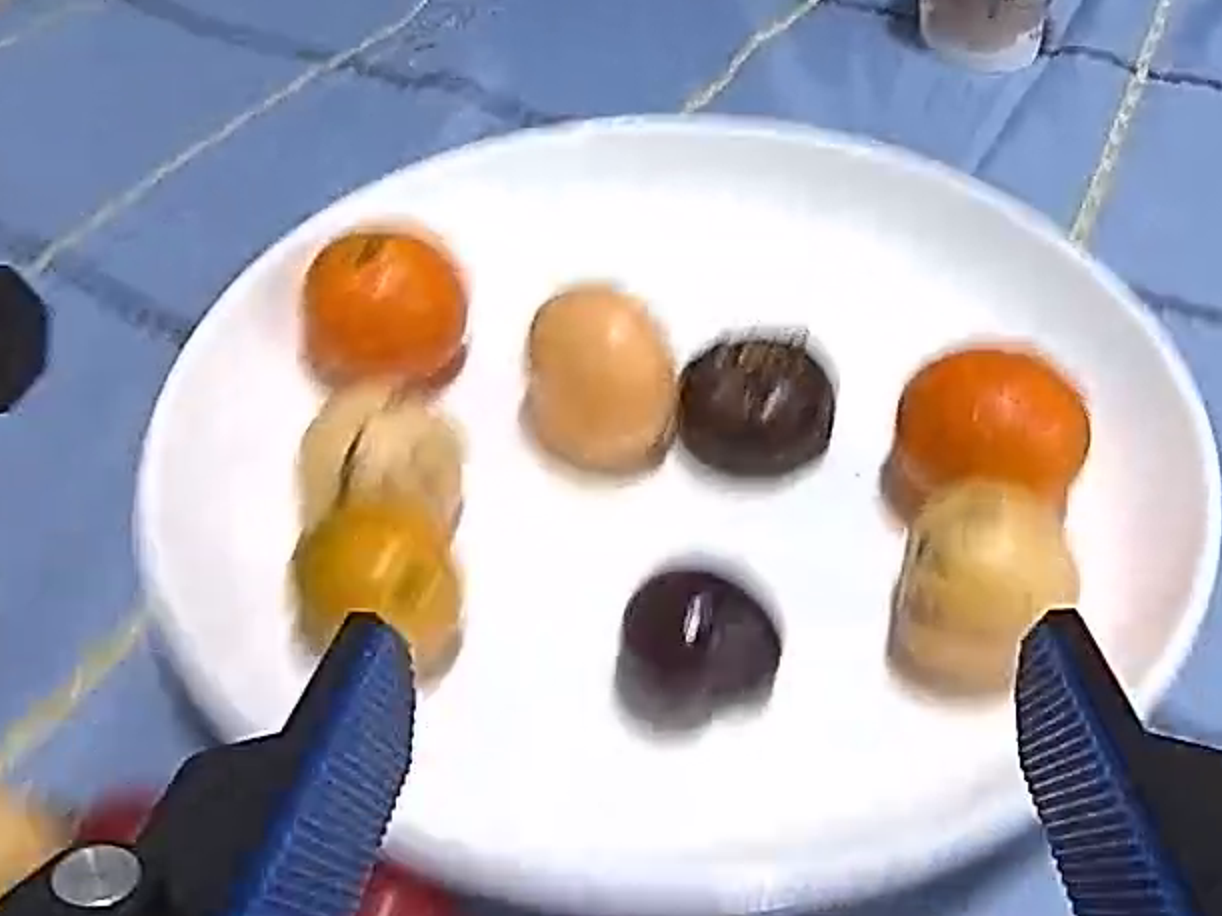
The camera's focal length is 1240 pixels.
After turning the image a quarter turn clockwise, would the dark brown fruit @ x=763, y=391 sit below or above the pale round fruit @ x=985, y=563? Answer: Above.
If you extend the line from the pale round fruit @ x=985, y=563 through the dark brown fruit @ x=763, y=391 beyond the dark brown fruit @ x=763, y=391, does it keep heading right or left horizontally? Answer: Left.
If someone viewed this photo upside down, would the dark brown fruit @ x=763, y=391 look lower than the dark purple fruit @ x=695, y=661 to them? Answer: Yes.
